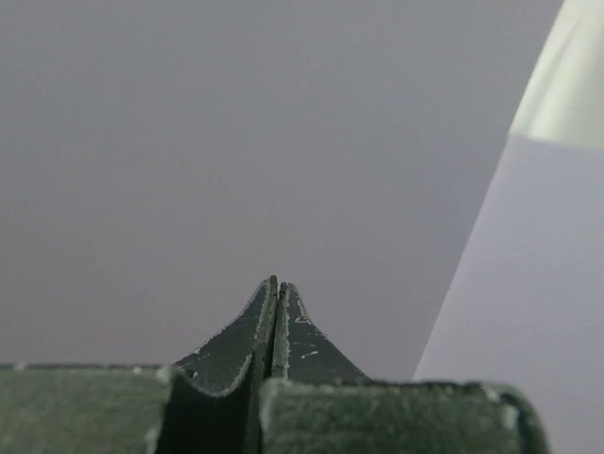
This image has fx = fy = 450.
I need to know: is the point at (160, 229) nearer the camera than the point at (453, 224) is? True or false? Answer: True
How far is the point at (518, 90) from where the picture was taken? Answer in centimetres. Answer: 87.2 centimetres
What depth does the camera see the point at (543, 163) at? Answer in centimetres. Answer: 82.0 centimetres
the depth at the point at (475, 272)? Answer in centimetres. Answer: 88.0 centimetres
